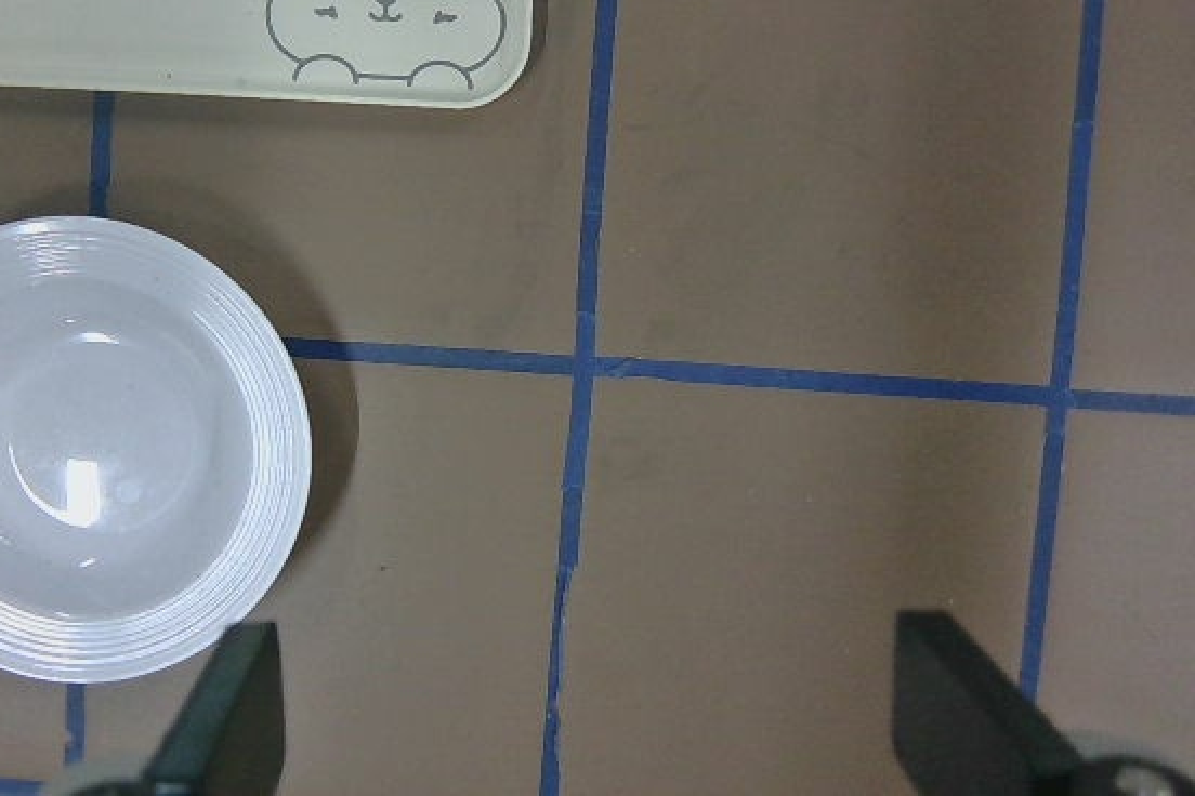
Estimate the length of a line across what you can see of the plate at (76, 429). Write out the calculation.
Physical size ≈ 22.4 cm
Edges: (75, 217), (75, 680)
Size in the image = 680 − 217 = 463 px
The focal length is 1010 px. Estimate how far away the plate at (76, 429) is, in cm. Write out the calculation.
Distance from the camera = focal length × physical size / size in the image = 1010 × 22.4 / 463 = 48.9 cm
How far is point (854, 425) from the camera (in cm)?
50.2
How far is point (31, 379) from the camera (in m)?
0.496
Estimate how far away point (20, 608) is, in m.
0.487
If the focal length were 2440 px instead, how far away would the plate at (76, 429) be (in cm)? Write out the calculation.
Distance from the camera = focal length × physical size / size in the image = 2440 × 22.4 / 463 = 118.0 cm
